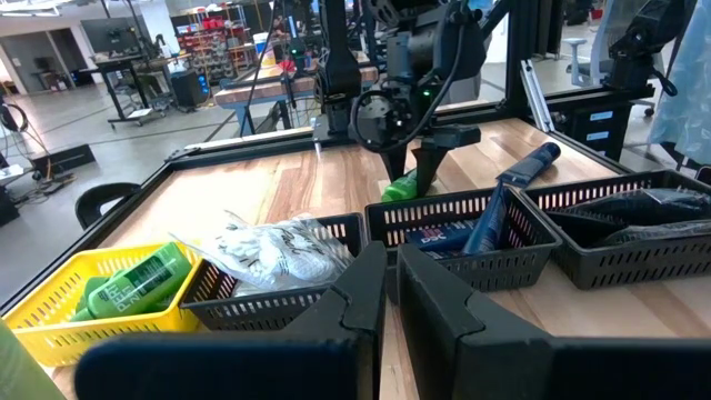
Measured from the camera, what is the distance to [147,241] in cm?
50.1

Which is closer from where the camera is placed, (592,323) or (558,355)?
(558,355)

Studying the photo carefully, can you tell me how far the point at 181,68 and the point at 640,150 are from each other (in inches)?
170.84

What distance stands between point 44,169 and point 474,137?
4.276 meters

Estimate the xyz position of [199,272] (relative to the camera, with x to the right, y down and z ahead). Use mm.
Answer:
(-142, 61, 320)

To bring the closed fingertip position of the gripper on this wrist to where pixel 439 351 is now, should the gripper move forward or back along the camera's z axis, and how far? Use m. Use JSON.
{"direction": "back", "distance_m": 0.042}

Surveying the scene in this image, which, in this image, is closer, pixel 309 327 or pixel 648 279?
pixel 309 327

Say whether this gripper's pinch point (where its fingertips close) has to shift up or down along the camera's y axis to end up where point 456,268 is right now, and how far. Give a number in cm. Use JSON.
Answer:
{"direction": "down", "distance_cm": 3.3}

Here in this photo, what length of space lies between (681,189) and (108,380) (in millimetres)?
435

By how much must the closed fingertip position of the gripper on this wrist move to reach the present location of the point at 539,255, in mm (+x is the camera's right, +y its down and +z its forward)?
(135, 21, 177)

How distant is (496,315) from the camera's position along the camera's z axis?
0.210 ft

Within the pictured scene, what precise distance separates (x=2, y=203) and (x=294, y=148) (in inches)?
137.07

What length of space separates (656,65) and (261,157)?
804mm

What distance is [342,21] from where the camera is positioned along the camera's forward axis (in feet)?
2.087

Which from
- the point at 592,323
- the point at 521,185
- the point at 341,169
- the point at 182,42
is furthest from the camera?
the point at 182,42

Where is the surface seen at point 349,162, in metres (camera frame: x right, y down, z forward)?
(-0.016, -0.076, 0.660)

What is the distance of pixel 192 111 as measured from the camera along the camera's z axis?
173.61 inches

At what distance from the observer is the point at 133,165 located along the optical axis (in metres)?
3.181

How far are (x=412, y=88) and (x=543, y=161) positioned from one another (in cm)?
23.6

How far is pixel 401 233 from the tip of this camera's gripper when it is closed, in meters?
0.283

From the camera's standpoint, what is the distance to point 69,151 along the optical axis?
11.119ft

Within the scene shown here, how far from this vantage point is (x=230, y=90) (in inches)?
56.17

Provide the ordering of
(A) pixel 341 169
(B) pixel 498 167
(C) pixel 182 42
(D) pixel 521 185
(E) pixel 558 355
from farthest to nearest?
(C) pixel 182 42 > (A) pixel 341 169 > (B) pixel 498 167 > (D) pixel 521 185 > (E) pixel 558 355

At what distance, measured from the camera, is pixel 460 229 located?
14.45 inches

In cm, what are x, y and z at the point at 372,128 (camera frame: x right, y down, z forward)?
(1.7, -8.8, 41.7)

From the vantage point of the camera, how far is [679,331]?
0.255 metres

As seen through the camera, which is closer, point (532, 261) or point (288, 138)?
point (532, 261)
